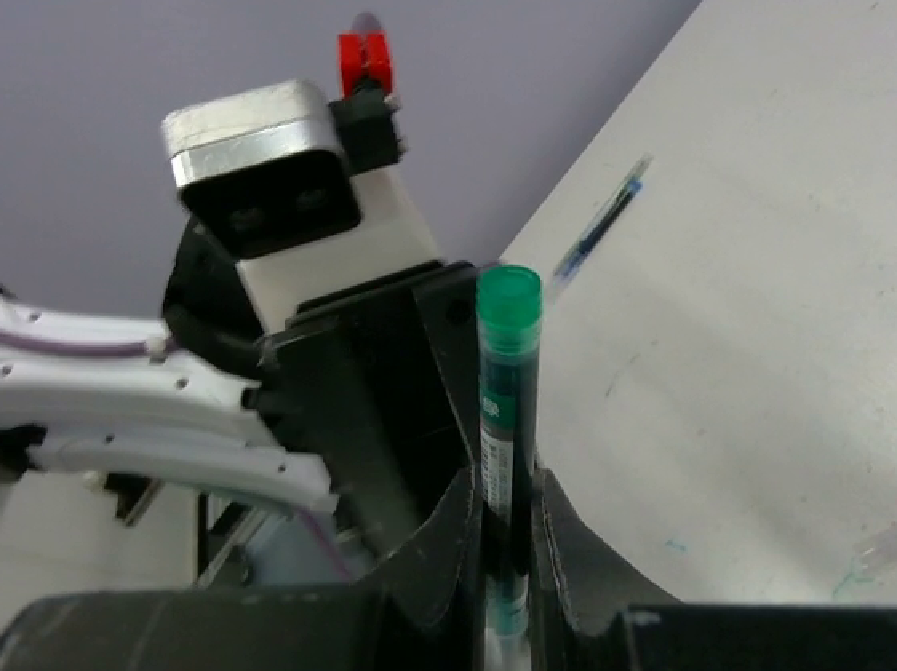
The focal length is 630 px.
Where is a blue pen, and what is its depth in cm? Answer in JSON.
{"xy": [632, 186], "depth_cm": 59.9}
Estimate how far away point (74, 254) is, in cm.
58.6
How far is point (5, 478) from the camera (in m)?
0.384
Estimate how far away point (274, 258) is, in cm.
18.7
